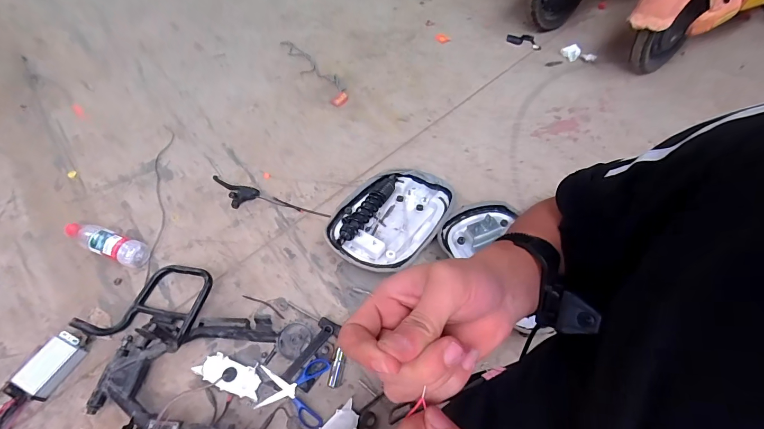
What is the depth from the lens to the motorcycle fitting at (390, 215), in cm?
93.3
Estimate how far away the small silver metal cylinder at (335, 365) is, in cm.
74.5
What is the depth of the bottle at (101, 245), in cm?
86.5
